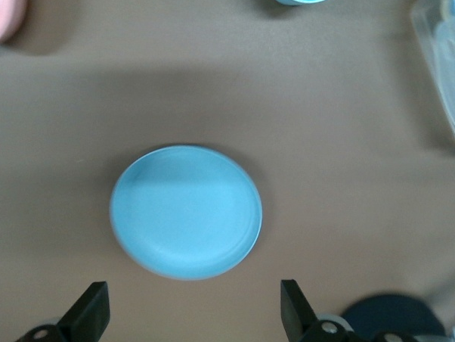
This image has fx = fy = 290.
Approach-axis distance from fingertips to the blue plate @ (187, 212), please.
approx. 24.4 centimeters
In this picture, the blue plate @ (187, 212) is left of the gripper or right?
left
